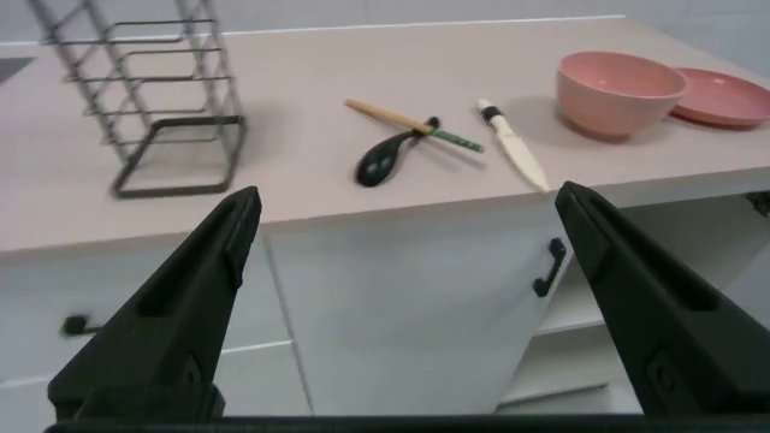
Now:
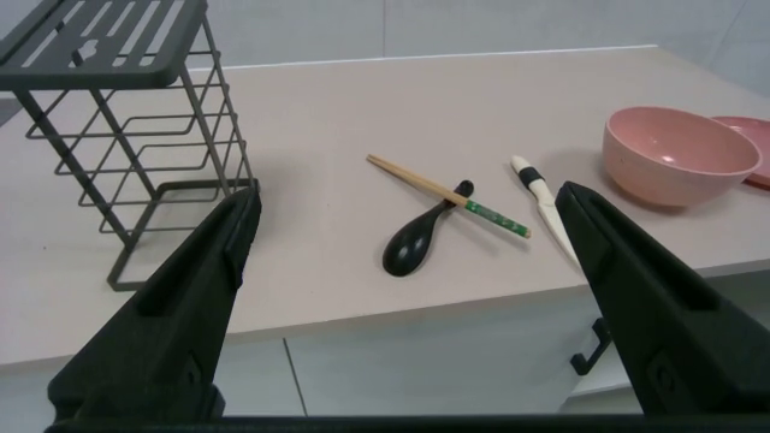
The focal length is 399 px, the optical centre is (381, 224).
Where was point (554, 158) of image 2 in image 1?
[516, 104]
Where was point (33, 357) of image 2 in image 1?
[49, 244]
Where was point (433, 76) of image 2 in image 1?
[412, 41]
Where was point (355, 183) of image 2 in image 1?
[334, 121]
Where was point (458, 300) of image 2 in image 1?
[419, 203]
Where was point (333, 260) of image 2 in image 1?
[311, 176]
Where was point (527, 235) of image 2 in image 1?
[480, 150]
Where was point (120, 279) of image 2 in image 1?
[123, 188]
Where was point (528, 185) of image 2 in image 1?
[489, 120]
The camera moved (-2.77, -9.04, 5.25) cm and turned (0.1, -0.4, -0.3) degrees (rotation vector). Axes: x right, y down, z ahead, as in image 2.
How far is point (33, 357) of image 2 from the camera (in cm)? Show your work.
Match in image 1: (49, 244)
Lens distortion: small
Without the rotation = (49, 244) rotated by (-0.1, 0.4, 0.3) degrees = (54, 243)
Parallax in y = 243 - 357 = -114 px
Pixels from centre = 243 - 224 = 19 px
Depth = (focal length * move down - pixels from centre * move ahead) / parallax = (399 * (-9.04) - 19 * 5.25) / (-114) = (-3606.96 - 99.75) / (-114) = -3706.71 / (-114) = 32.5 cm
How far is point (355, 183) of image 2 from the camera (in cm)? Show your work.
Match in image 1: (334, 121)
Lens distortion: small
Without the rotation = (334, 121) rotated by (-0.1, 0.4, 0.3) degrees = (337, 122)
Parallax in y = 122 - 183 = -61 px
Pixels from centre = 122 - 224 = -102 px
Depth = (focal length * move down - pixels from centre * move ahead) / parallax = (399 * (-9.04) - (-102) * 5.25) / (-61) = (-3606.96 - (-535.5)) / (-61) = -3071.46 / (-61) = 50.4 cm
